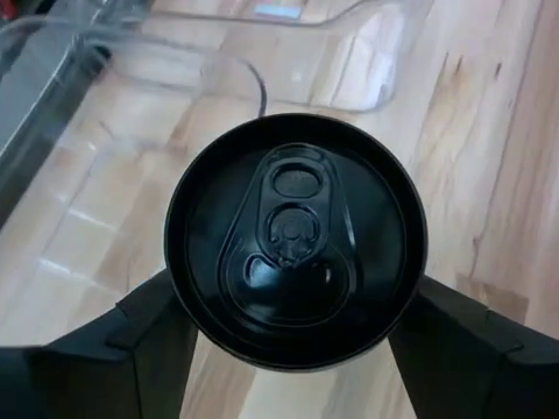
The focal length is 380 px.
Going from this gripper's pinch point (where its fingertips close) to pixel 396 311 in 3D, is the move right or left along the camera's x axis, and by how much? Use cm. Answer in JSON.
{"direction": "right", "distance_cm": 2.2}

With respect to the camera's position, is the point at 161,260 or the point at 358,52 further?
the point at 358,52

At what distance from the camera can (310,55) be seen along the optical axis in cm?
30.7

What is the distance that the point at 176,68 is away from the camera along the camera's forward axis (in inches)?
12.53

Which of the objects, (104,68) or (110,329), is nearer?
(110,329)

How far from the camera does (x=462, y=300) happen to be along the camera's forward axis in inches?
3.18

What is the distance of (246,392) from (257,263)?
172 millimetres

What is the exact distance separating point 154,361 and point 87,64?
1.072ft

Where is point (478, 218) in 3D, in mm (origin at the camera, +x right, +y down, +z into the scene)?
(126, 6, 246)

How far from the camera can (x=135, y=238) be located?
0.267m

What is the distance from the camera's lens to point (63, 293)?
25.8 cm

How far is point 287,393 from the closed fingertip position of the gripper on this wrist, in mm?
143

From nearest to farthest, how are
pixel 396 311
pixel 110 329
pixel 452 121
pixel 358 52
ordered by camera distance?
1. pixel 110 329
2. pixel 396 311
3. pixel 452 121
4. pixel 358 52

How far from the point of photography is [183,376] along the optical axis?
85 mm

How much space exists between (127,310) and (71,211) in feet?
0.811

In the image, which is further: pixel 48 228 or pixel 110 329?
pixel 48 228

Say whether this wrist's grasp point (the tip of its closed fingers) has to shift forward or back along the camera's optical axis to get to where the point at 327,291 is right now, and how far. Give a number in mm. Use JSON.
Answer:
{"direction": "back", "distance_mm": 27}

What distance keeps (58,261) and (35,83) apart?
148 millimetres

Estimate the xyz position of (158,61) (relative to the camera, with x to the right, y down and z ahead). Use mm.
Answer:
(-105, -130, 323)

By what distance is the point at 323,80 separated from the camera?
297 millimetres

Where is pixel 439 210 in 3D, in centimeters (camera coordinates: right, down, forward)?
(10.4, 0.0, 25.1)

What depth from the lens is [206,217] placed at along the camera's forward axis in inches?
3.45

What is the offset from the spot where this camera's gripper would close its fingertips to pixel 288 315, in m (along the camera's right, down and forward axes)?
(-0.002, 0.003, -0.028)

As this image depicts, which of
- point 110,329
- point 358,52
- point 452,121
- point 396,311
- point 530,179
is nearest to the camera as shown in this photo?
point 110,329

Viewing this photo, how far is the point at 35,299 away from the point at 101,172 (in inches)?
4.13

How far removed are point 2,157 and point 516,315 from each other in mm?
373

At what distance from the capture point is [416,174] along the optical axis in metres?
0.262
